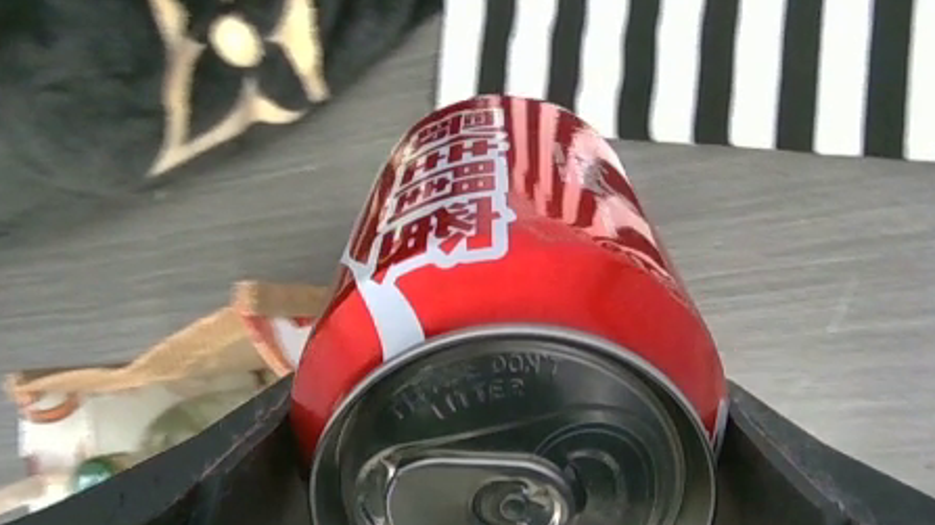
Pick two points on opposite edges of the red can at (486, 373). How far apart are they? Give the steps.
Actual size ≈ 6.1 cm
Edge pixels: (306, 351), (723, 403)
Size in pixels = √((723 - 306)² + (403 - 351)²) = 420 px
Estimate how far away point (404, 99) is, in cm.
45.6
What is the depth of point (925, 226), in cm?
36.6
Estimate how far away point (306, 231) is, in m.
0.477
